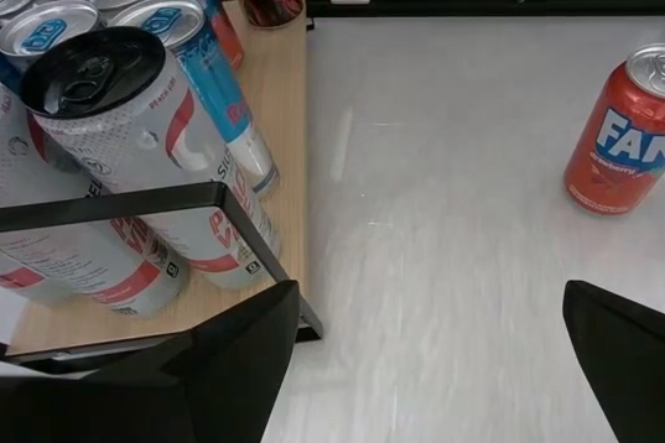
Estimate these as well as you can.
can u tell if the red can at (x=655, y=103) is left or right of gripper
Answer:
right
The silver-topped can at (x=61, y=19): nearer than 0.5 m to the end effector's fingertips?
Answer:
Yes
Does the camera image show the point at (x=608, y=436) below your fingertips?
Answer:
Yes
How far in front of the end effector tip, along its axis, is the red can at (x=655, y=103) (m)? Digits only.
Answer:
0.158
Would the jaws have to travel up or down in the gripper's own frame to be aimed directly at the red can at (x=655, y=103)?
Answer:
up
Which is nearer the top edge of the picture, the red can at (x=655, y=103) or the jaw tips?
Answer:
The red can at (x=655, y=103)
